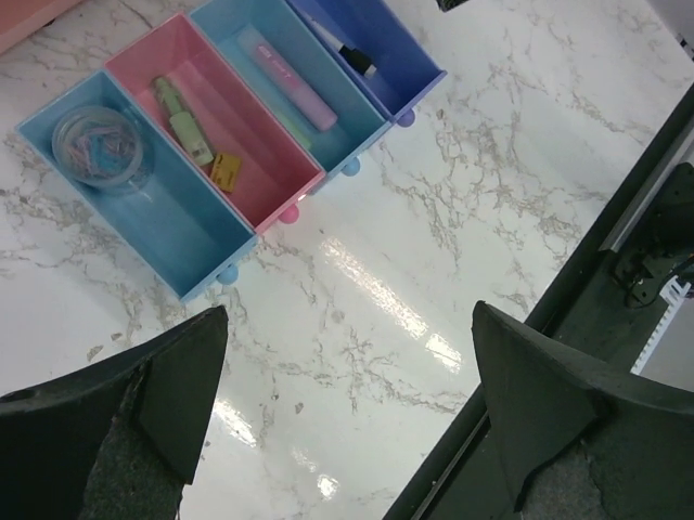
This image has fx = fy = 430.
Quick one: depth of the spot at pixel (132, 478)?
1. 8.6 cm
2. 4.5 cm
1.

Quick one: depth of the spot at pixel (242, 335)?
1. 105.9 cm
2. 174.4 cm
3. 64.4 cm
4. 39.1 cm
4.

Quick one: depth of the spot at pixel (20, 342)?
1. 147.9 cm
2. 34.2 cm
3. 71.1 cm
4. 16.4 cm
2.

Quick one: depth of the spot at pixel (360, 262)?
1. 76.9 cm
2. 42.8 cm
2.

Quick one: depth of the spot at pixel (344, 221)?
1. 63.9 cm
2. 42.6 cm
2.

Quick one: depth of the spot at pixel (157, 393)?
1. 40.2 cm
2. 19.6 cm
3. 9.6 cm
3.

